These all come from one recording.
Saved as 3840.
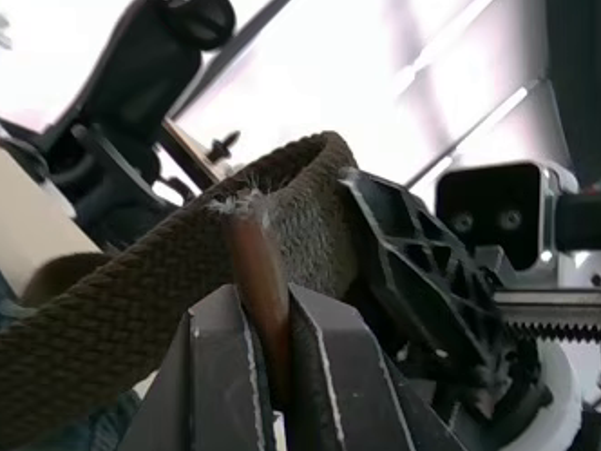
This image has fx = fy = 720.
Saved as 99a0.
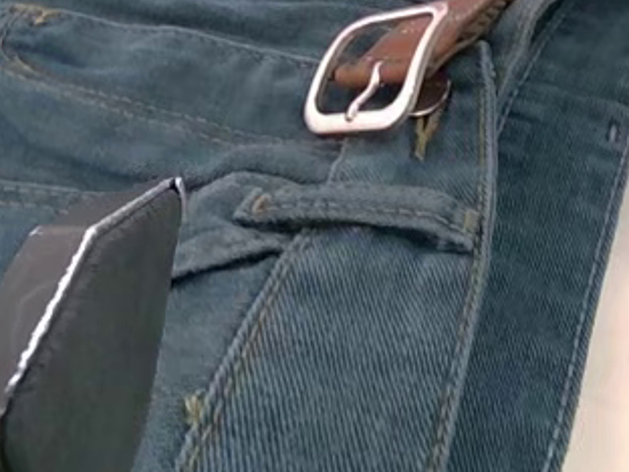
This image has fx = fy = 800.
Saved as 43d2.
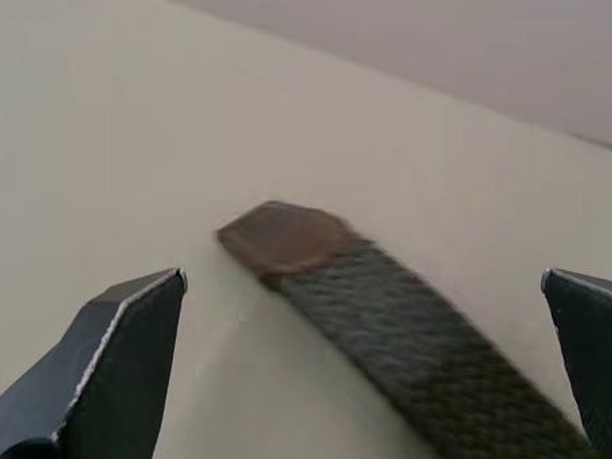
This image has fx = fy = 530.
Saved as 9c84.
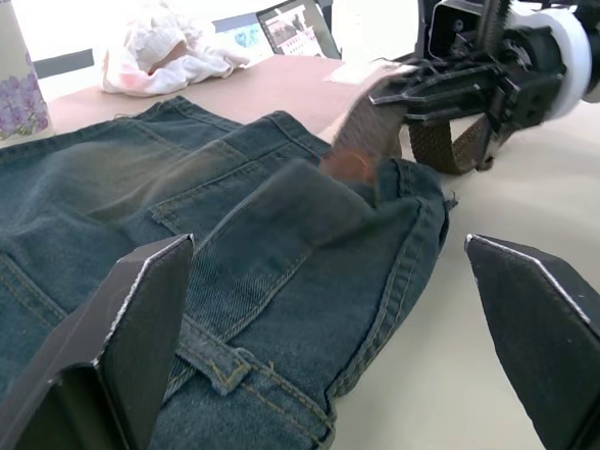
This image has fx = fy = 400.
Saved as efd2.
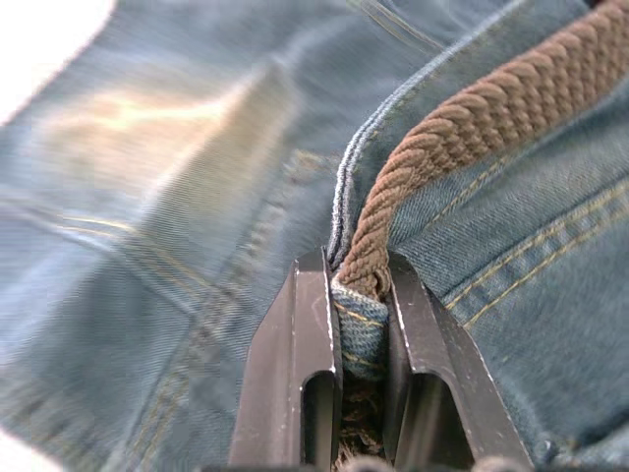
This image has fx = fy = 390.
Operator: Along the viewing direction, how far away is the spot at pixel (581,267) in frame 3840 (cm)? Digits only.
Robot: 25.7
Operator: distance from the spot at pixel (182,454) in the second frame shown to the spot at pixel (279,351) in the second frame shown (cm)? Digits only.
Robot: 2.5
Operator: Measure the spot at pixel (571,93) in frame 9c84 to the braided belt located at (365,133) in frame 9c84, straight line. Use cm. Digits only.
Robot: 12.7
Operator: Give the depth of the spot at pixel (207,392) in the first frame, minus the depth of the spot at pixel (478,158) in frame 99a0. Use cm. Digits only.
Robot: -12.8
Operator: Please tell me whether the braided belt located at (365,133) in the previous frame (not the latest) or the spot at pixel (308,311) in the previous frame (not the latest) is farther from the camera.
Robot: braided belt located at (365,133) in the previous frame (not the latest)
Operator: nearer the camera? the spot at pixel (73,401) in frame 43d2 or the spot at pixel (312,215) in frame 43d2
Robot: spot at pixel (73,401) in frame 43d2
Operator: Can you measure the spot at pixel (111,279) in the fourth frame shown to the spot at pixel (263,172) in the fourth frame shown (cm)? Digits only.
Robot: 24.4
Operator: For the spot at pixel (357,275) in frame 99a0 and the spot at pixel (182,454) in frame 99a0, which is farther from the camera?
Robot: spot at pixel (357,275) in frame 99a0
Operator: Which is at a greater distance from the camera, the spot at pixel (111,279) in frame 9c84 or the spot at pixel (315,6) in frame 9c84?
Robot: spot at pixel (315,6) in frame 9c84
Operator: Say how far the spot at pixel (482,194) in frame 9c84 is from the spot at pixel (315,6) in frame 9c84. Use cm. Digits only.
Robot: 96.1
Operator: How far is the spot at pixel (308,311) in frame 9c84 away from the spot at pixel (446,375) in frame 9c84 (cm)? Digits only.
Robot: 6.9
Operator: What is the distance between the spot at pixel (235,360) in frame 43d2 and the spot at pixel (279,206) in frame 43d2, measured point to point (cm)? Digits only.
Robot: 6.0
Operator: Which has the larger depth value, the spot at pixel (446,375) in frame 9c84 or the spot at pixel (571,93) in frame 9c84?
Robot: spot at pixel (571,93) in frame 9c84
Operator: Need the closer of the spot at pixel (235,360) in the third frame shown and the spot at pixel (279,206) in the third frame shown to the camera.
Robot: spot at pixel (235,360) in the third frame shown
